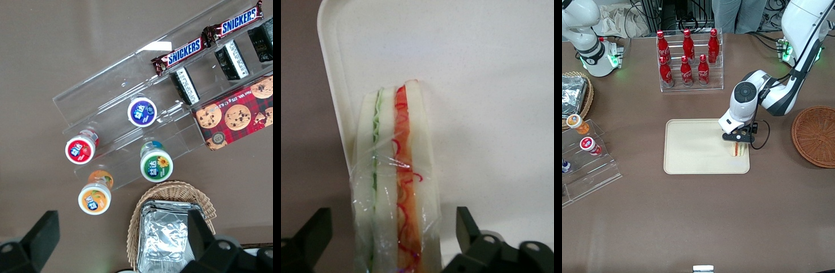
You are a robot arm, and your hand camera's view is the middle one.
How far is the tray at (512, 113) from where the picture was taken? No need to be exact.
19cm

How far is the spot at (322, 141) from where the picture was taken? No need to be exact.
21cm

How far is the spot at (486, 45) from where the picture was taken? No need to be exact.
18cm

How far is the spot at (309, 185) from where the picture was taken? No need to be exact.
21cm

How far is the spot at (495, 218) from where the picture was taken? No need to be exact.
21cm

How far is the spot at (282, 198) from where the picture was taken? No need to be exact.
22cm

